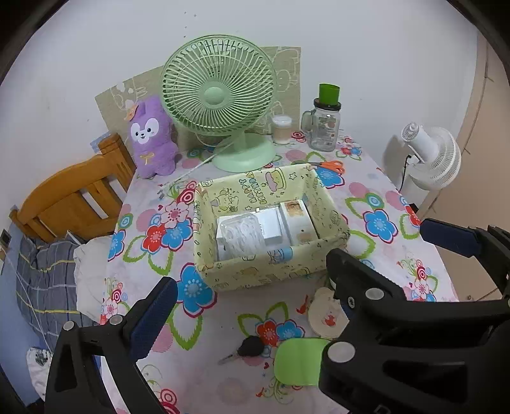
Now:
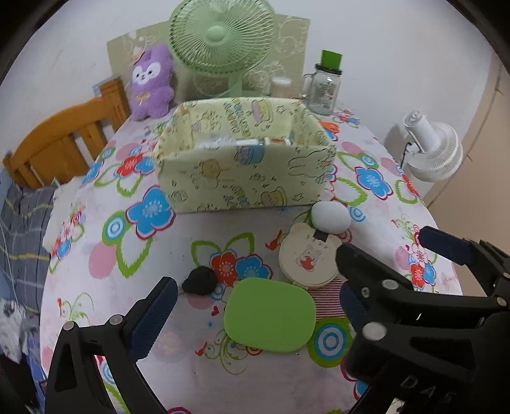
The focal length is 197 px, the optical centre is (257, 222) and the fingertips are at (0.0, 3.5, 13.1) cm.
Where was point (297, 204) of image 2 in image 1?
[317, 271]
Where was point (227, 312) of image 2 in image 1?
[275, 365]
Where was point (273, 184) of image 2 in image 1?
[299, 267]
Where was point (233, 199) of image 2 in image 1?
[266, 279]
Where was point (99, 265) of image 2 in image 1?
[158, 341]
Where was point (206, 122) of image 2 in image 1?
[224, 197]
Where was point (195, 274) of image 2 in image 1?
[247, 343]
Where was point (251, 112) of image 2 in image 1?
[265, 183]
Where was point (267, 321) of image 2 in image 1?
[305, 367]
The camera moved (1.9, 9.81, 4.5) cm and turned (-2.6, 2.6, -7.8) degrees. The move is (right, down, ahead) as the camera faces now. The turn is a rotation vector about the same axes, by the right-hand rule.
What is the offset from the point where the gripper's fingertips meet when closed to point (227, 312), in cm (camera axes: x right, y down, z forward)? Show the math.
Match in image 1: (275, 365)
Lens distortion: too large to triangulate
Depth by eye ~ 17.8 cm
Right of the camera ~ -3.0 cm
Down from the camera ~ 8.9 cm
From the fingertips = (right, down, depth) - fingertips = (-3.0, 8.9, 17.8) - (0.0, 3.5, 13.1) = (-3.0, 5.4, 4.7) cm
Is that point where the fingertips would close? no
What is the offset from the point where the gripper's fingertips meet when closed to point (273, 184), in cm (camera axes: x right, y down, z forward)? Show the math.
Match in image 1: (299, 267)
Lens distortion: small
With the camera's turn undone = (299, 267) rotated by (2.6, -2.6, 7.8) degrees = (284, 262)
Shift in y = 262 - 184 = 78 px
Pixels from centre = 262 - 222 = 40 px
Depth = (focal length * move down - pixels from centre * move ahead) / shift = (197 * 9.81 - 40 * 4.5) / 78 = (1932.57 - 180) / 78 = 1752.57 / 78 = 22.5 cm
Right of the camera ~ 1.9 cm
Down from the camera ~ -4.5 cm
From the fingertips = (right, down, depth) - fingertips = (1.9, -4.5, 22.5) - (0.0, 3.5, 13.1) = (1.9, -8.0, 9.4) cm
Is that point where the fingertips would close? no
